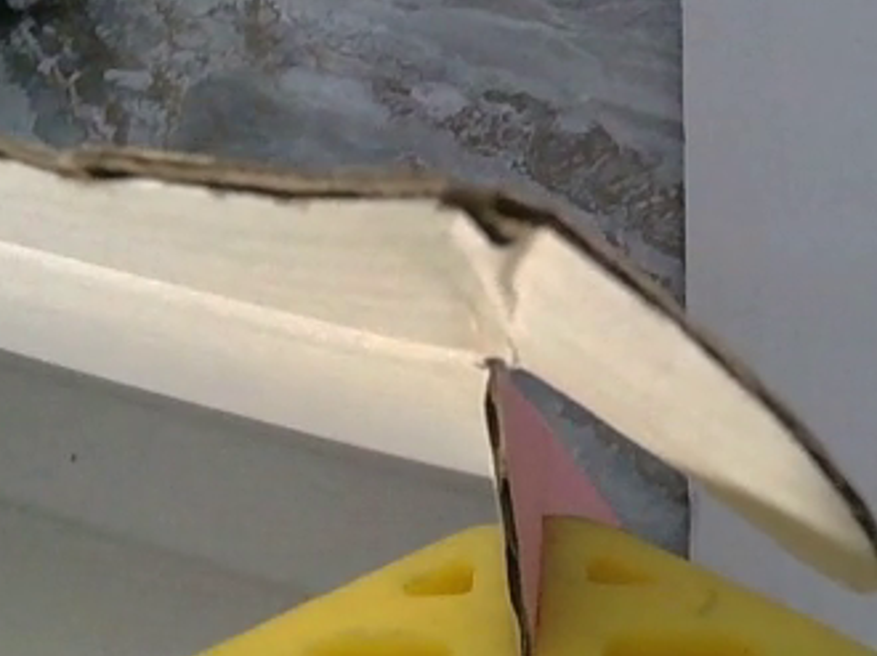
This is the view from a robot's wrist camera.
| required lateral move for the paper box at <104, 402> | left |
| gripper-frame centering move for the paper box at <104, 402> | 9.1 cm left and 6.8 cm down |
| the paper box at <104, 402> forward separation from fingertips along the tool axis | 11.7 cm |
